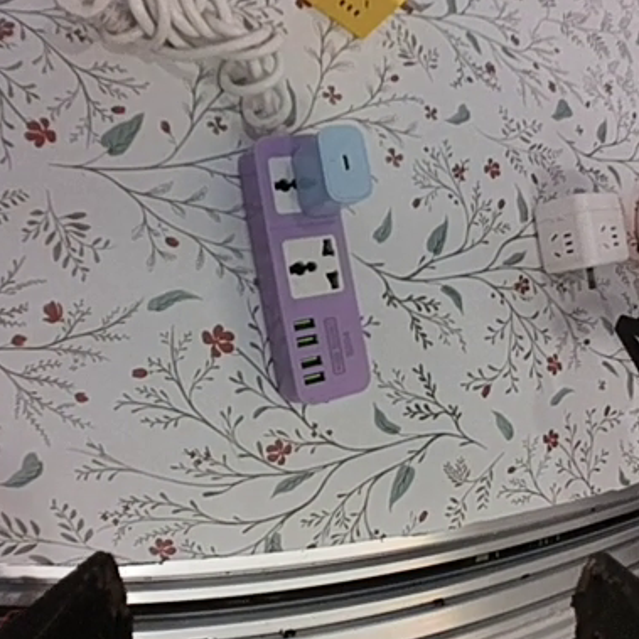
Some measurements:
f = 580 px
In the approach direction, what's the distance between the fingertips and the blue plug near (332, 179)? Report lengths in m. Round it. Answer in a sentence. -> For the fingertips to be even with the blue plug near (332, 179), the arm must advance 0.23 m.
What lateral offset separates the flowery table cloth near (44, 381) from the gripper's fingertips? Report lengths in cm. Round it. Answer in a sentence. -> The lateral shift required before the jaws line up with the flowery table cloth near (44, 381) is 17 cm to the left.
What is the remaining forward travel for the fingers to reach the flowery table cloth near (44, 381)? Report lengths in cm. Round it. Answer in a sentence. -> Looking down the gripper's axis, the fingertips are behind the flowery table cloth near (44, 381) by 18 cm.
